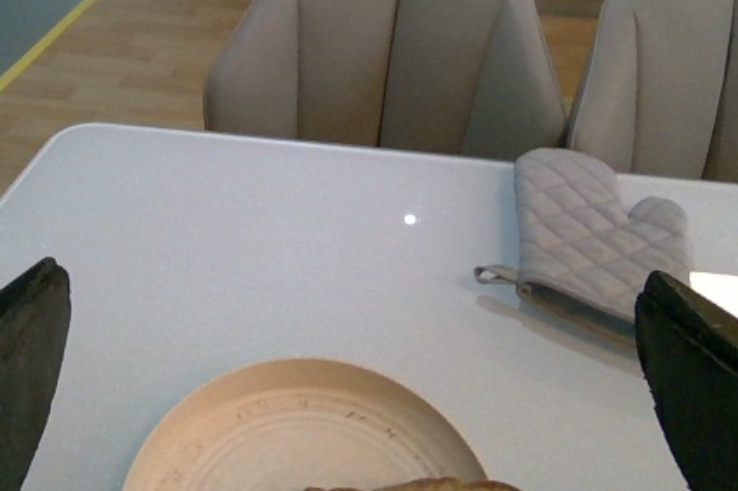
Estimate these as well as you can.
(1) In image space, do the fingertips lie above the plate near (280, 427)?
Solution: Yes.
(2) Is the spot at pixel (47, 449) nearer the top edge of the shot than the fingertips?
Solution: No.
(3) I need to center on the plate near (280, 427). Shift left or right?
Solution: Pretty sure it's left.
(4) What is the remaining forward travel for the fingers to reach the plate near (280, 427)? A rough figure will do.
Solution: About 23 cm.
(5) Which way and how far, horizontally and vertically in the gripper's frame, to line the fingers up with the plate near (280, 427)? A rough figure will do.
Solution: The gripper should go 1 cm to the left and 33 cm down.
